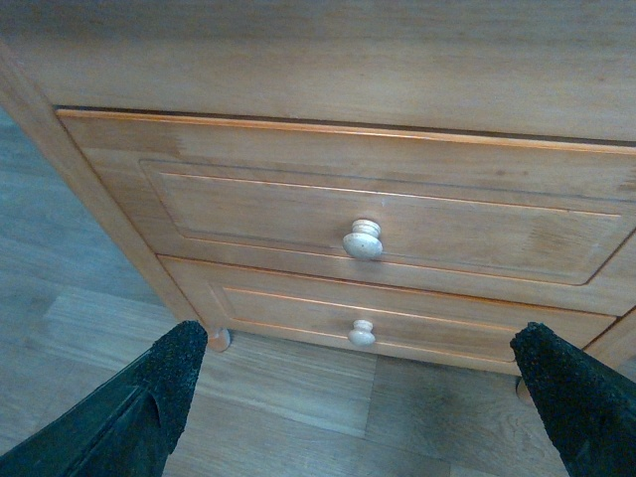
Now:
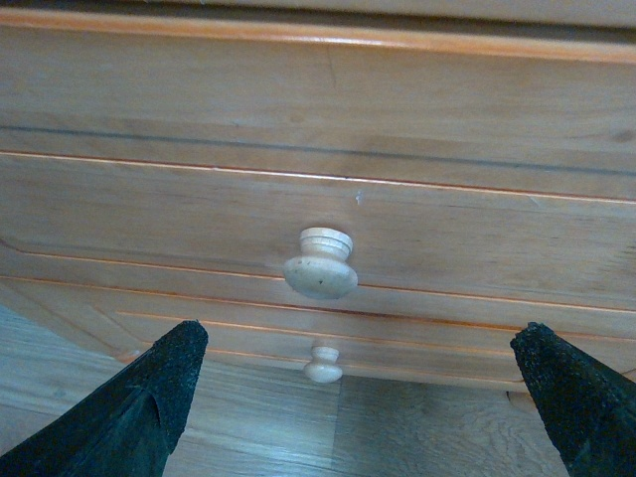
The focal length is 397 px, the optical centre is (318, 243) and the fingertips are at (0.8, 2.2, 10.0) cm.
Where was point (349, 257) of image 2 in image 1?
[378, 237]
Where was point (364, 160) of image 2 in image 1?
[385, 183]
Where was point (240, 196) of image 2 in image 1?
[322, 201]
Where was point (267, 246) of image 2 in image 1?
[332, 233]
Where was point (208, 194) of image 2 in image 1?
[306, 200]
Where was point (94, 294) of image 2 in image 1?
[215, 271]
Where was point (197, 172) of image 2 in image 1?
[303, 188]
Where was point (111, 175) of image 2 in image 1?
[259, 189]
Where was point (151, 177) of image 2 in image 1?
[279, 190]
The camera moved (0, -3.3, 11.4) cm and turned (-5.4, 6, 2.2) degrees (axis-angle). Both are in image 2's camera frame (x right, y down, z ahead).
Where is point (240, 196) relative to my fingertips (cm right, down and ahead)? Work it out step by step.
Same point in image 1: (322, 201)
Lens distortion: small
Without the rotation = (322, 201) rotated by (5.4, -6, -2.2) degrees = (278, 163)
Parallax in x = 278 - 240 = 38 px
Pixels from centre = 278 - 318 = -40 px
Depth = (focal length * move right - pixels from centre * move ahead) / parallax = (397 * 0 - (-40) * 11.4) / 38 = (0 - (-456)) / 38 = 456 / 38 = 12.0 cm
Right of the camera = (x - centre x) * depth / focal length = (240 - 318) * 12.0 / 397 = -2.4 cm
Down from the camera = (y - centre y) * depth / focal length = (196 - 243) * 12.0 / 397 = -1.4 cm
Offset = (right, down, depth) - fingertips = (-2.4, -1.4, 12.0) - (0.8, 2.2, 10.0) = (-3.2, -3.6, 2.0) cm
Between the fingers? no
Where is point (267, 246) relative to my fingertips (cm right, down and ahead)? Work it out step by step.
Same point in image 1: (332, 233)
Lens distortion: small
Without the rotation = (332, 233) rotated by (5.4, -6, -2.2) degrees = (289, 196)
Parallax in y = 196 - 246 = -50 px
Pixels from centre = 196 - 243 = -47 px
Depth = (focal length * move down - pixels from centre * move ahead) / parallax = (397 * (-3.3) - (-47) * 11.4) / (-50) = (-1310.1 - (-535.8)) / (-50) = -774.3 / (-50) = 15.5 cm
Right of the camera = (x - centre x) * depth / focal length = (267 - 318) * 15.5 / 397 = -2.0 cm
Down from the camera = (y - centre y) * depth / focal length = (246 - 243) * 15.5 / 397 = 0.1 cm
Offset = (right, down, depth) - fingertips = (-2.0, 0.1, 15.5) - (0.8, 2.2, 10.0) = (-2.8, -2.1, 5.5) cm
Between the fingers? no
